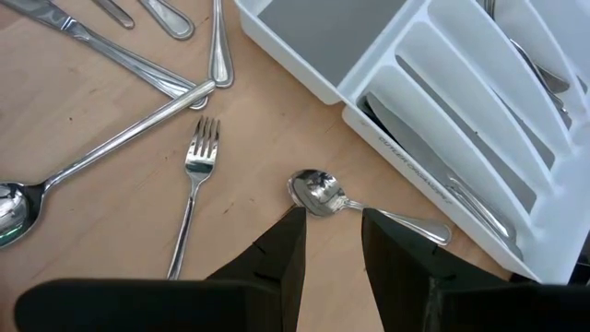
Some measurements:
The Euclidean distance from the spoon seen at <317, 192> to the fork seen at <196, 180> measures 0.096 metres.
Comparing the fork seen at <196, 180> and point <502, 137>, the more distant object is point <502, 137>.
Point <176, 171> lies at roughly 0.234 metres from the camera.
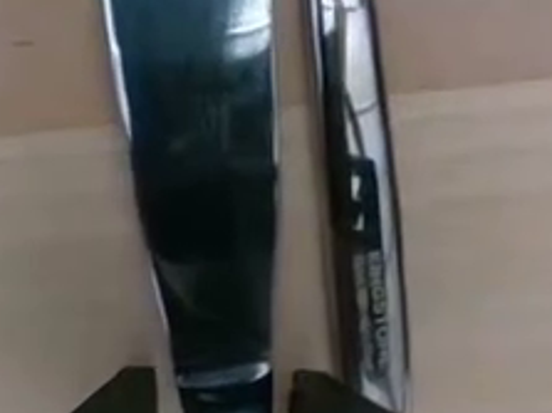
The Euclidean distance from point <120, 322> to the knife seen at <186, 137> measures 0.025 metres.
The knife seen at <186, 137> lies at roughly 0.094 metres from the camera.
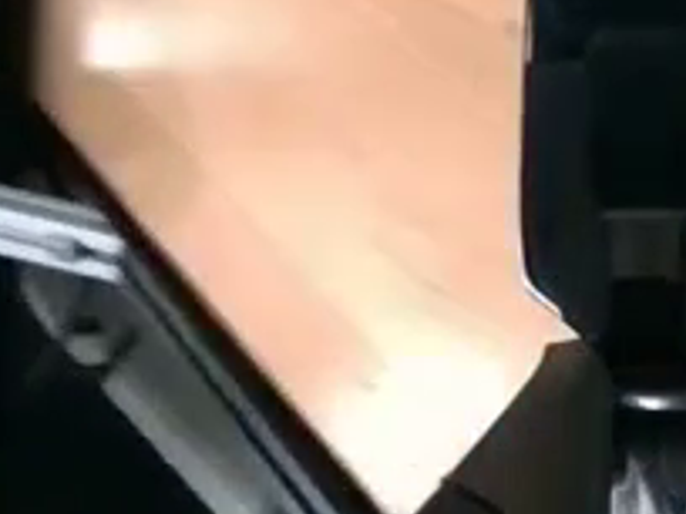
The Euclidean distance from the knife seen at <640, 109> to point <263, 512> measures 0.290 metres.
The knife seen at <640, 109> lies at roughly 0.090 metres from the camera.
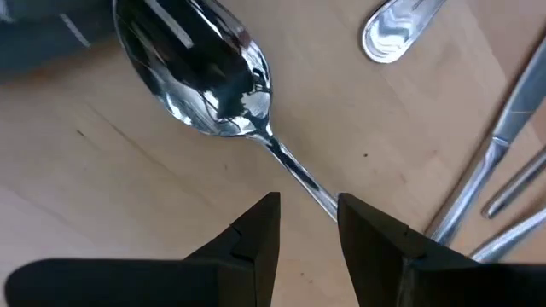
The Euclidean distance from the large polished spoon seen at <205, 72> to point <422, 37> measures 0.095 metres.
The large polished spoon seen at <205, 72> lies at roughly 0.094 metres from the camera.
